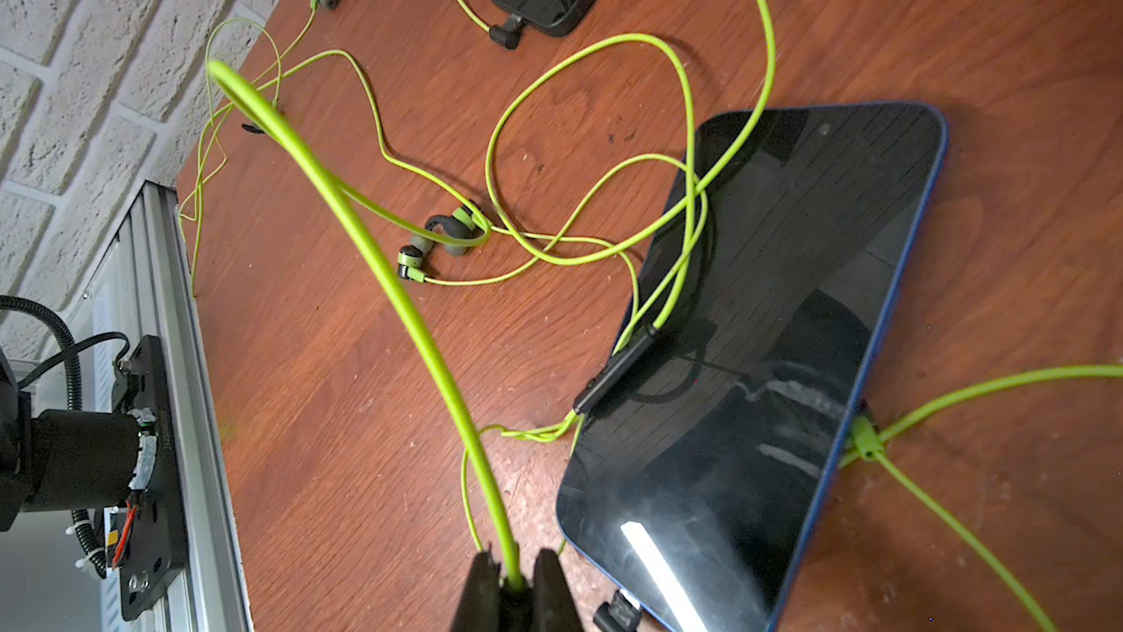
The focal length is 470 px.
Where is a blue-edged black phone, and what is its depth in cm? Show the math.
Pixel: (706, 448)
Opposite edges: (648, 610), (834, 106)
Apparent span = sqrt((834 - 648)^2 + (610 - 106)^2) = 537 px
Actual span ≈ 14.3 cm
Depth = focal length * actual span / apparent span = 470 * 14.3 / 537 = 12.5 cm
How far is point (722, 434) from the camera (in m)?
0.131
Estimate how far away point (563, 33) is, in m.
0.212
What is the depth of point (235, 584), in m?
0.282
